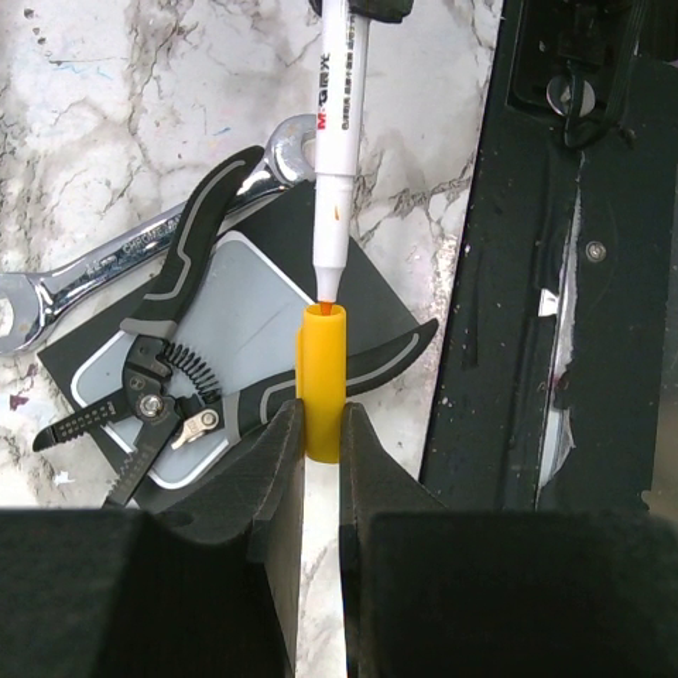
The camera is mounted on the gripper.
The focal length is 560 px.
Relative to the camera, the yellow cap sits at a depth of thirteen centimetres.
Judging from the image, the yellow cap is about four centimetres long.
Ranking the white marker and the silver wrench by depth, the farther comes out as the silver wrench.
